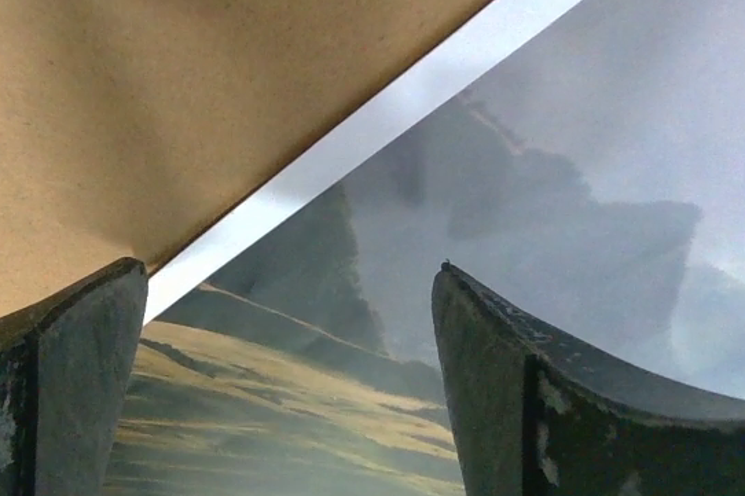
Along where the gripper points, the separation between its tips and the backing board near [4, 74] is 0.009 m.
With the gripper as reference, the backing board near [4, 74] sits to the left.
